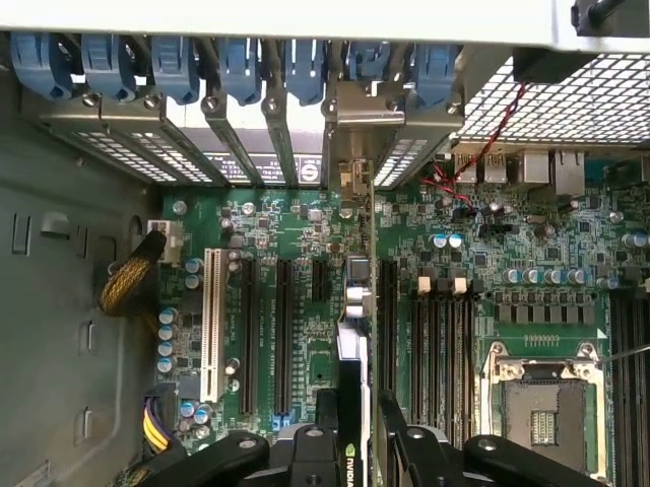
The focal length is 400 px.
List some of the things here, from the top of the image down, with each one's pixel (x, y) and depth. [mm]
- blue plastic latch: [304, 58], 119 mm
- blue plastic latch: [174, 61], 118 mm
- blue plastic latch: [368, 61], 126 mm
- blue plastic latch: [107, 62], 118 mm
- blue plastic latch: [39, 63], 118 mm
- blue plastic latch: [434, 64], 119 mm
- blue plastic latch: [240, 74], 121 mm
- red wire: [512, 108], 140 mm
- black memory slot: [284, 268], 237 mm
- black memory slot: [388, 285], 238 mm
- yellow and black wire bundle: [117, 291], 170 mm
- black memory slot: [467, 303], 239 mm
- black memory slot: [417, 315], 239 mm
- green computer motherboard: [482, 318], 242 mm
- black memory slot: [435, 329], 239 mm
- black memory slot: [249, 357], 235 mm
- white pci slot: [213, 377], 224 mm
- black memory slot: [451, 385], 236 mm
- yellow and black wire bundle: [156, 435], 196 mm

